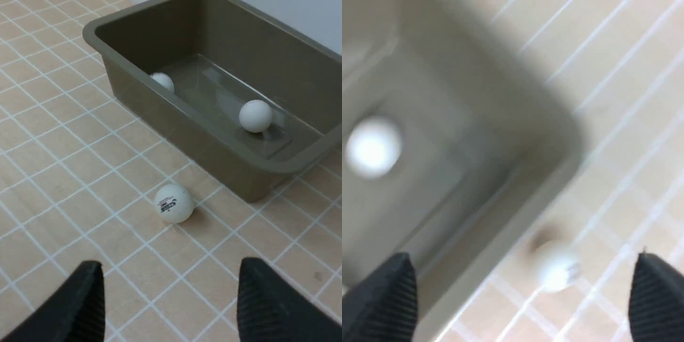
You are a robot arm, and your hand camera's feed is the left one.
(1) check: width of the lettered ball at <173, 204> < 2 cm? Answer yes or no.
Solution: no
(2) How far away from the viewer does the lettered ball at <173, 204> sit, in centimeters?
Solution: 42.1
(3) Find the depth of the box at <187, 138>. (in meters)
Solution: 0.476
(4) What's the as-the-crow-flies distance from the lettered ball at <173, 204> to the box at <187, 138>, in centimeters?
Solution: 9.0
